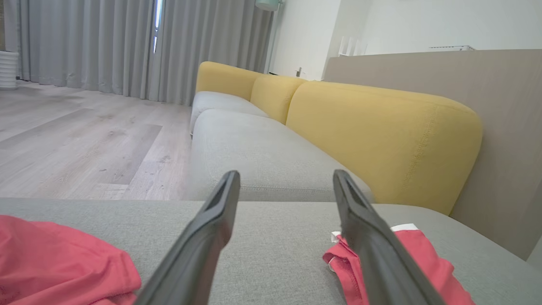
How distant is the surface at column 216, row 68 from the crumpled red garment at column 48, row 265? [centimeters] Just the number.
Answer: 268.8
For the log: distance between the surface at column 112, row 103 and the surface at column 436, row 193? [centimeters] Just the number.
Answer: 299.7
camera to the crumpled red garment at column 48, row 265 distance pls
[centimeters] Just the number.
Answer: 20.4
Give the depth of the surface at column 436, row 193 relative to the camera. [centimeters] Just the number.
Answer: 75.4
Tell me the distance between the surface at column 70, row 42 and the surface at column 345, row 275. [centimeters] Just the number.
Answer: 379.2
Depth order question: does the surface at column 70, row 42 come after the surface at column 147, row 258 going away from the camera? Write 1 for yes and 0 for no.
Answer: 1
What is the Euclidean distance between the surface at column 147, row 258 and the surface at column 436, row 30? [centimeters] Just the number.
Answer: 170.5
